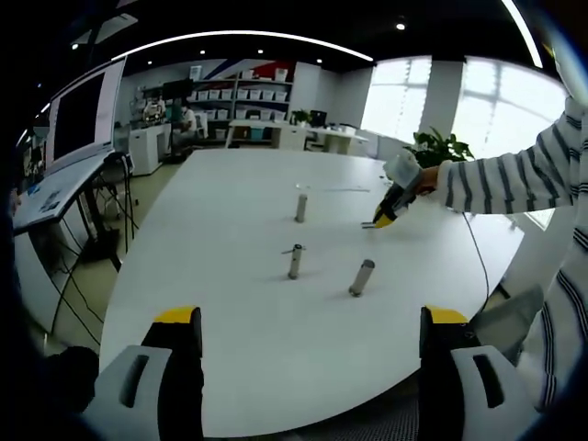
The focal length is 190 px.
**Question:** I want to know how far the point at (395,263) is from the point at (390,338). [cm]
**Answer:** Approximately 18.4 cm.

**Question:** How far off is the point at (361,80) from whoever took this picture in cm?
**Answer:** It's about 365.0 cm away.

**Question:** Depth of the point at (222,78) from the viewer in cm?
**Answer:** I'd say 369.2 cm.

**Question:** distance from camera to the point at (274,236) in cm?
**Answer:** Around 39.5 cm.

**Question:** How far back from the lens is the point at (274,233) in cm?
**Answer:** It's about 40.2 cm away.

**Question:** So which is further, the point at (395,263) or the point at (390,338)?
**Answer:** Farther: the point at (395,263)

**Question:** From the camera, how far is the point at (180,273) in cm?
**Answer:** About 26.4 cm from the camera.

